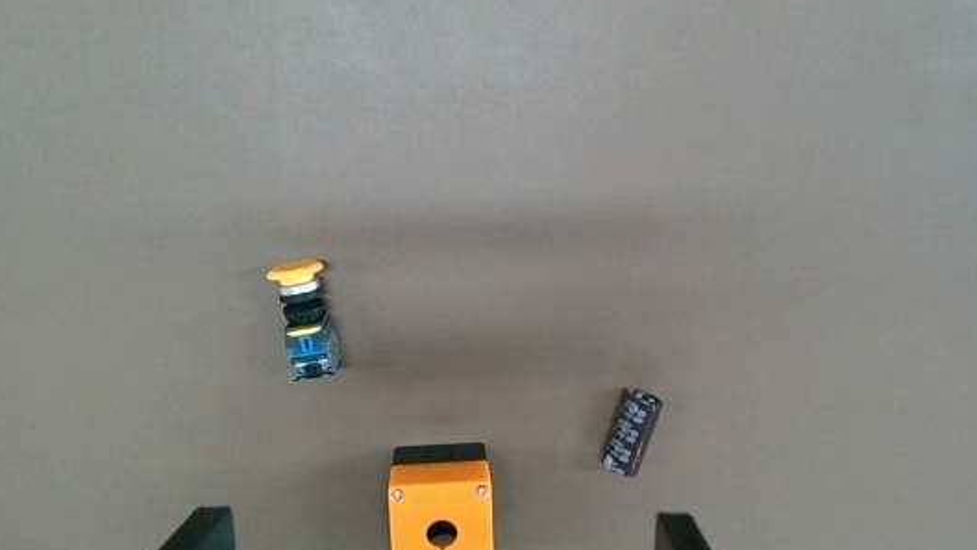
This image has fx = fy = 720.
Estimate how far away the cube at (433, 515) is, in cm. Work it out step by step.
True span: about 7.3 cm
Edges: (389, 518), (493, 512)
Span in pixels = sqrt((493 - 389)^2 + (518 - 512)^2) = 104 px
Depth = focal length * true span / span in pixels = 720 * 7.3 / 104 = 50.5 cm
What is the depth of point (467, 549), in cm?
50.8
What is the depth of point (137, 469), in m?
0.540
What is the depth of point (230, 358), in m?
0.529
